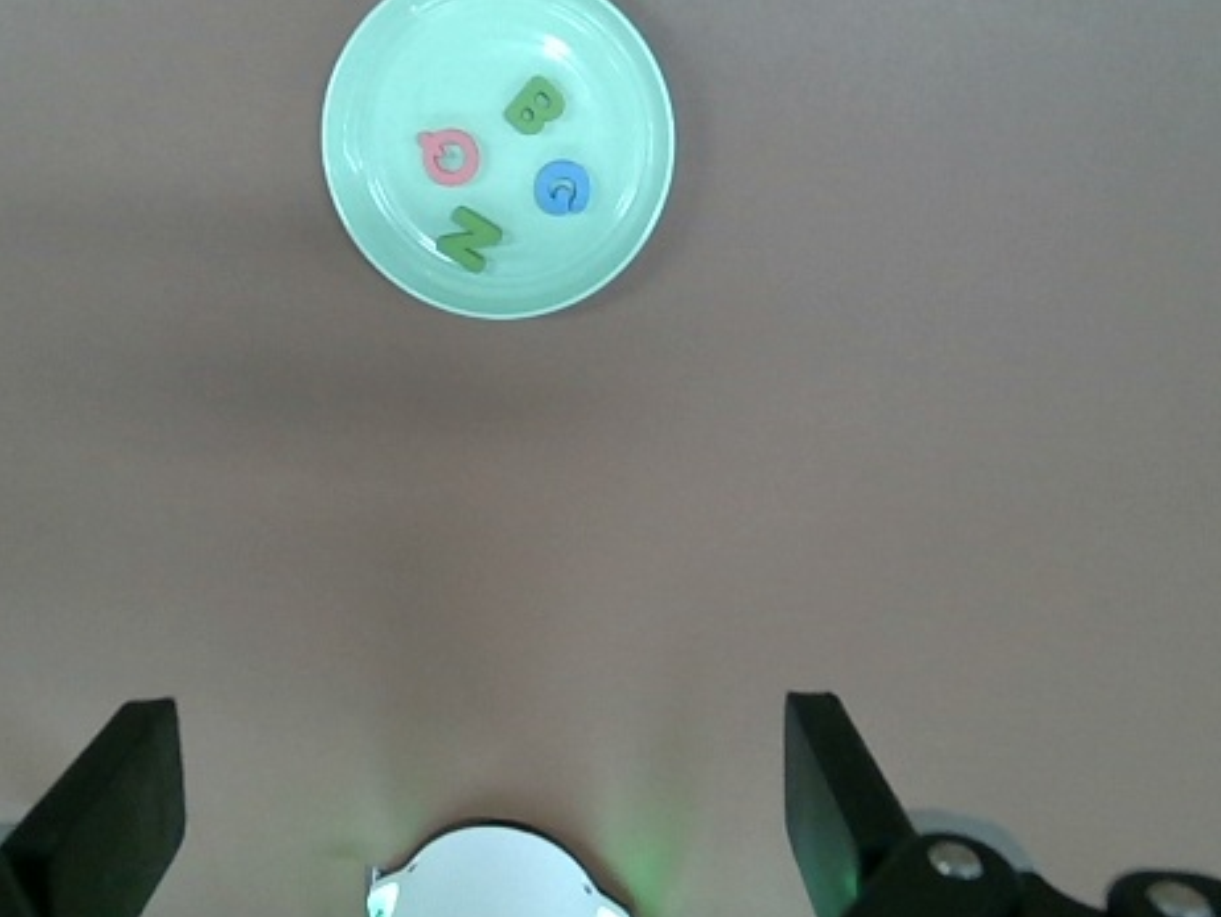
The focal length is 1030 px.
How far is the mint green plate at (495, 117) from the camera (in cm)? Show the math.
Actual size ≈ 19.6 cm
Opposite edges: (323, 140), (672, 140)
Apparent size = 672 - 323 = 349 px
Depth = focal length · actual size / apparent size = 1030 · 19.6 / 349 = 57.8 cm
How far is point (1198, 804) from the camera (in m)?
0.66
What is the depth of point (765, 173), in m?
0.58
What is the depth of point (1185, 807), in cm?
66.4
